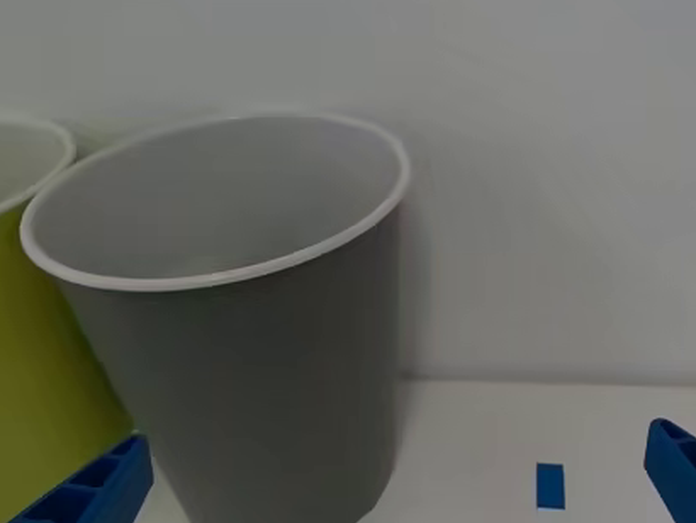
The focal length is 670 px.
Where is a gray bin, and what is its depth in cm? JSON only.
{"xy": [253, 308], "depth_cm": 30.1}
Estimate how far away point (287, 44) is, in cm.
43.0
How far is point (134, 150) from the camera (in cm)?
44.1
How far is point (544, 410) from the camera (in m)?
0.516
